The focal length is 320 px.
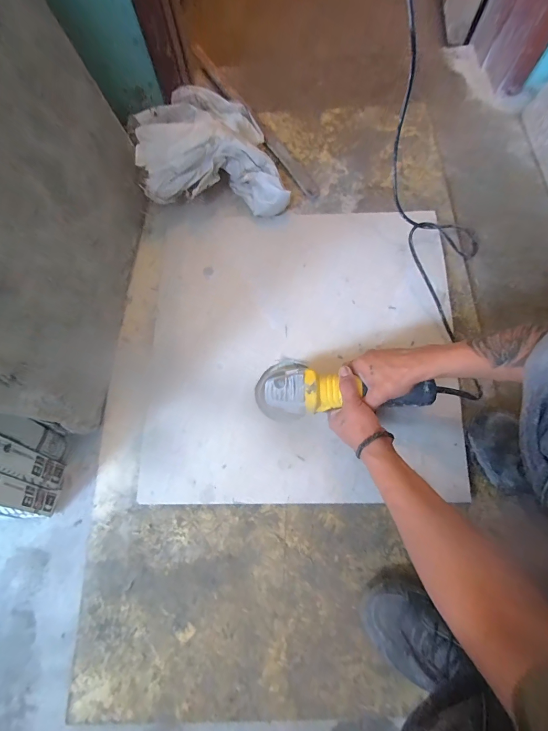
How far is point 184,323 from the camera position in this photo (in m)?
0.65

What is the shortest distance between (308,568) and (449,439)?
325 millimetres

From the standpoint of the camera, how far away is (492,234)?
2.311ft

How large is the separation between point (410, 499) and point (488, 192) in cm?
75.6

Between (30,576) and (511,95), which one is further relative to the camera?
(511,95)

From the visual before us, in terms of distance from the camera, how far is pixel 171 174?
2.027 feet

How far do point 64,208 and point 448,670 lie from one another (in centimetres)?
85.5

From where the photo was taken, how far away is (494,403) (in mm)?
571

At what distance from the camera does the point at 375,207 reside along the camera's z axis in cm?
71.4

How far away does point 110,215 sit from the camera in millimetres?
606

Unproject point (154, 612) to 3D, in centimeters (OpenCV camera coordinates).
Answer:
(-18.9, 38.8, 50.1)

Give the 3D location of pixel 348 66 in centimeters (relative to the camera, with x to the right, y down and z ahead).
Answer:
(22.5, -90.6, 96.5)

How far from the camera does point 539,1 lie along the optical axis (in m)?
0.70

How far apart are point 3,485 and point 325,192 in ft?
2.65

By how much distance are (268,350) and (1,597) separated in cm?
60.5

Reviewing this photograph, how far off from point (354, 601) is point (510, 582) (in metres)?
0.29

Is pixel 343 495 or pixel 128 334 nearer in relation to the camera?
pixel 343 495

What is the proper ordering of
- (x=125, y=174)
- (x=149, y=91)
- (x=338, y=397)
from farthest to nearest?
(x=149, y=91)
(x=125, y=174)
(x=338, y=397)

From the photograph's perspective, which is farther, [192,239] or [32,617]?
[192,239]

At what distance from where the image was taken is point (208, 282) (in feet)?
2.18

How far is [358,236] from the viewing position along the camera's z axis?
68.4cm

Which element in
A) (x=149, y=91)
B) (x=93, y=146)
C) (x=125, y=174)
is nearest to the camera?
(x=93, y=146)

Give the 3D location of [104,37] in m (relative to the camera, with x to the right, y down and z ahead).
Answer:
(-0.347, -0.674, 0.654)
